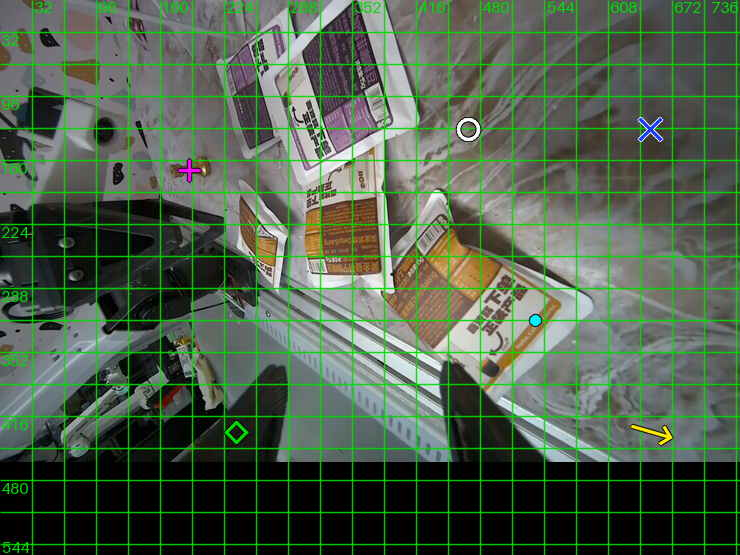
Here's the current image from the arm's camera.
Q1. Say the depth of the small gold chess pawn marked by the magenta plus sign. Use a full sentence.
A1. Along the camera's viewing axis, the small gold chess pawn marked by the magenta plus sign is 37.2 cm out.

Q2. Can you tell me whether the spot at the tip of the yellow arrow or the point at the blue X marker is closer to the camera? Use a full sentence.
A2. Of the spot at the tip of the yellow arrow and the point at the blue X marker, the lower depth value goes to the point at the blue X marker.

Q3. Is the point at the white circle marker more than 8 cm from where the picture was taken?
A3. yep

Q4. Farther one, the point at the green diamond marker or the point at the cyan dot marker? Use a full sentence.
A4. As for the point at the green diamond marker and the point at the cyan dot marker, the farther away is the point at the cyan dot marker.

